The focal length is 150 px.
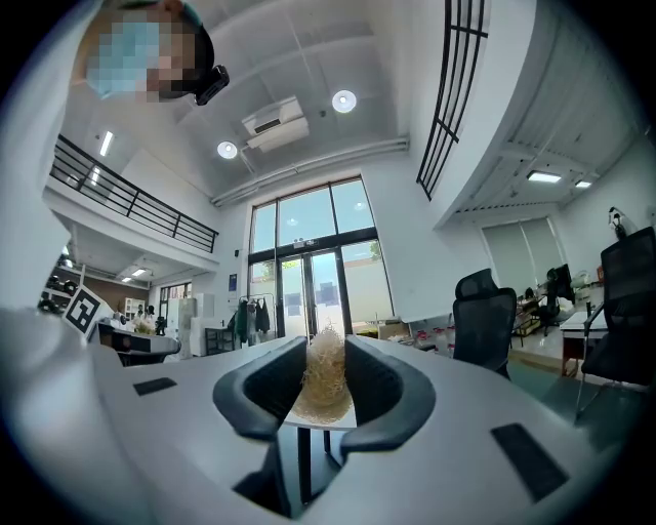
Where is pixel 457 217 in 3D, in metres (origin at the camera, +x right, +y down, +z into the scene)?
(2.830, -0.914, 2.678)

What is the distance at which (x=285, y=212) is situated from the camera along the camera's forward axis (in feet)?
13.941

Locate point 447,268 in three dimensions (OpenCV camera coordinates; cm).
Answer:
(232.4, 14.7, 251.9)

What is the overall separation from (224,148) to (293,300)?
163.13 inches

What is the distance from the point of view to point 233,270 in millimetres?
3802

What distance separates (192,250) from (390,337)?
4.871 metres

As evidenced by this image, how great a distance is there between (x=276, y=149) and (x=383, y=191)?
329.0 centimetres

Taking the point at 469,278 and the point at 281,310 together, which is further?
the point at 281,310

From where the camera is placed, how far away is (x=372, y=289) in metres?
3.086

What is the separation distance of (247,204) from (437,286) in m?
5.326

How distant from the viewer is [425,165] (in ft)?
8.635

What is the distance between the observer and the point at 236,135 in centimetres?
317.0

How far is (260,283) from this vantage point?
3790mm

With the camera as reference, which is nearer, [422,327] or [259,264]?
[422,327]

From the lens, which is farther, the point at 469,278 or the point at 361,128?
the point at 361,128

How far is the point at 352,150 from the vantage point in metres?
3.379

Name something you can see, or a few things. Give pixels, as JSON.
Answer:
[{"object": "sponge", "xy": [326, 380]}]

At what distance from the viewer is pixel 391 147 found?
3.298 metres
